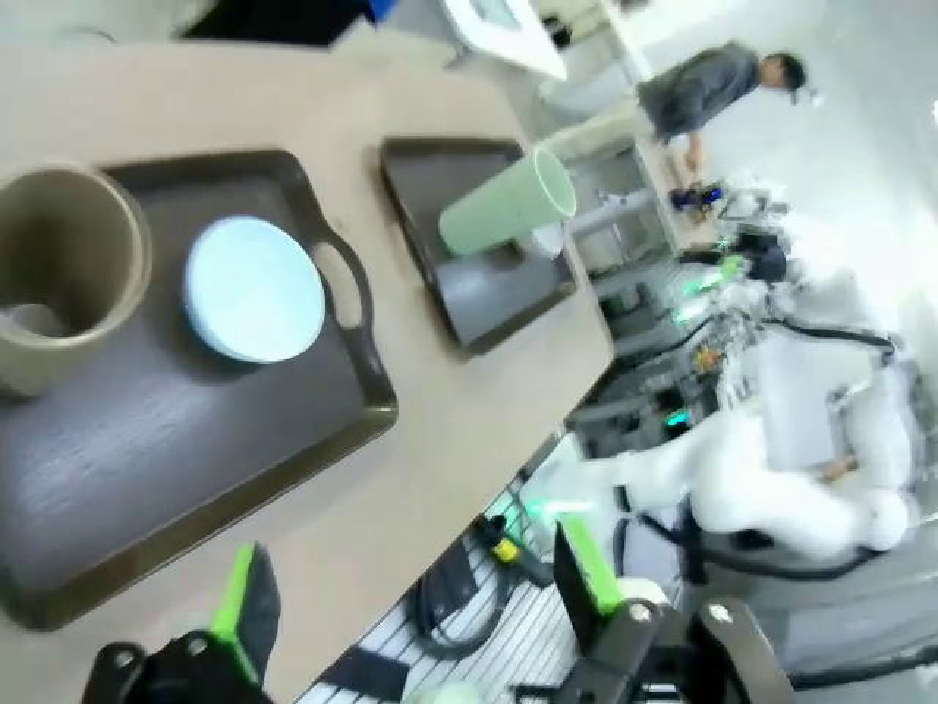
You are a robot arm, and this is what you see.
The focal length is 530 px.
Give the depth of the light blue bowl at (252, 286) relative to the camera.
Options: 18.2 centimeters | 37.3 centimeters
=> 37.3 centimeters
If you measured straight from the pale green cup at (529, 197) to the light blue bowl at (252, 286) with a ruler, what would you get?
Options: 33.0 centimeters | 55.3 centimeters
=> 33.0 centimeters
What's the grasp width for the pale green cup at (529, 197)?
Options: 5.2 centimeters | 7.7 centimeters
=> 7.7 centimeters
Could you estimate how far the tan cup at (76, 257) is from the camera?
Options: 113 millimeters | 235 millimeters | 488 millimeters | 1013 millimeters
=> 235 millimeters
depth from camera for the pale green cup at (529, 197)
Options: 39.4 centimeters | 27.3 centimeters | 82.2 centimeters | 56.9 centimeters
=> 56.9 centimeters
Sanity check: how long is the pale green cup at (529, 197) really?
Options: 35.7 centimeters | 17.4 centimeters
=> 17.4 centimeters
